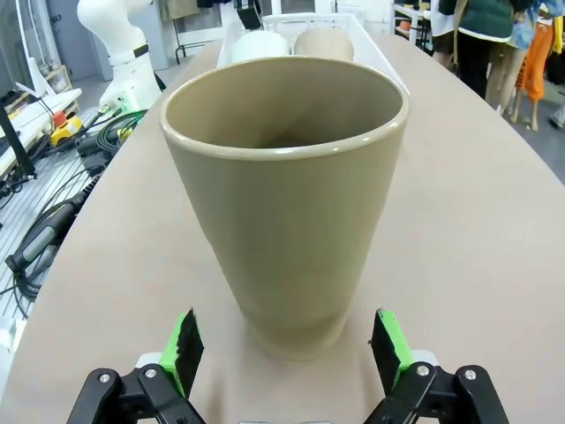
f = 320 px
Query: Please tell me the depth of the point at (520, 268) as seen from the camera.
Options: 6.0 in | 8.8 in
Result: 8.8 in
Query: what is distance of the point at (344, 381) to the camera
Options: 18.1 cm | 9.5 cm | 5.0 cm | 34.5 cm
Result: 18.1 cm
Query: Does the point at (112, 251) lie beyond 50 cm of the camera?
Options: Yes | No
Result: No
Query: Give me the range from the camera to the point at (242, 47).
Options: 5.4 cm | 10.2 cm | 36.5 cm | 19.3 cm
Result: 36.5 cm
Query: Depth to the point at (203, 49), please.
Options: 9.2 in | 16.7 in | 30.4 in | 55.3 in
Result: 30.4 in
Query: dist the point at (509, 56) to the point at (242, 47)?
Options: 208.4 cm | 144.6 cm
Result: 208.4 cm
